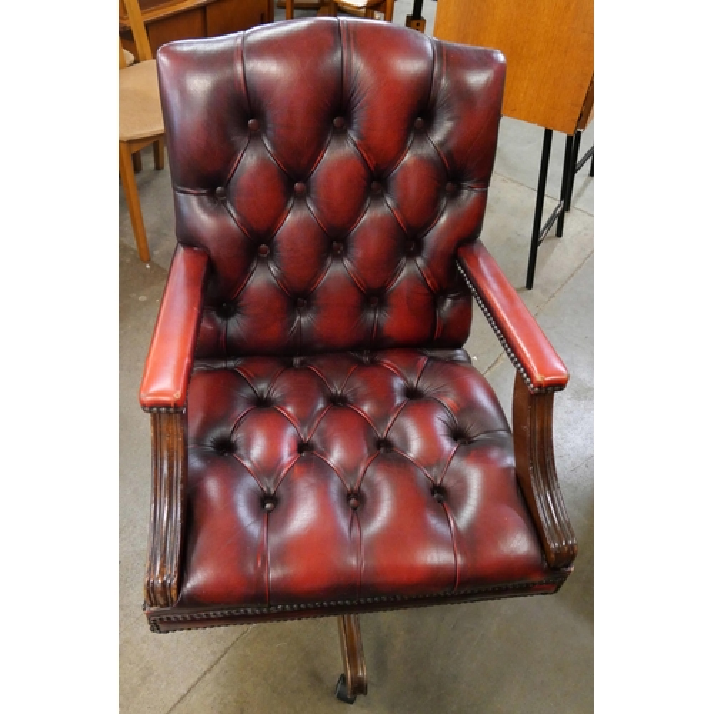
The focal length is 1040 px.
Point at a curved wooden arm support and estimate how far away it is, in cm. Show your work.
Pixel: (166, 509)
Endpoints: (162, 606), (170, 413)
Span in pixels = √((170 - 162)² + (606 - 413)²) = 193 px
Actual span ≈ 27.2 cm
Depth = focal length × actual span / span in pixels = 1040 × 27.2 / 193 = 146.6 cm
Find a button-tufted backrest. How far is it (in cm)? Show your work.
Pixel: (332, 180)
Endpoints: (320, 20), (340, 349)
Span in pixels = √((340 - 320)² + (349 - 20)²) = 330 px
Actual span ≈ 53.3 cm
Depth = focal length × actual span / span in pixels = 1040 × 53.3 / 330 = 168.0 cm
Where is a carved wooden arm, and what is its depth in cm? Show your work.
Pixel: (170, 419)
Endpoints: (159, 604), (182, 247)
Span in pixels = √((182 - 159)² + (604 - 247)²) = 358 px
Actual span ≈ 50.6 cm
Depth = focal length × actual span / span in pixels = 1040 × 50.6 / 358 = 147.0 cm
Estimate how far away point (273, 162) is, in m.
1.659
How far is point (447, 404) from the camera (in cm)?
172.0
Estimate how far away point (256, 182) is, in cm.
166.0
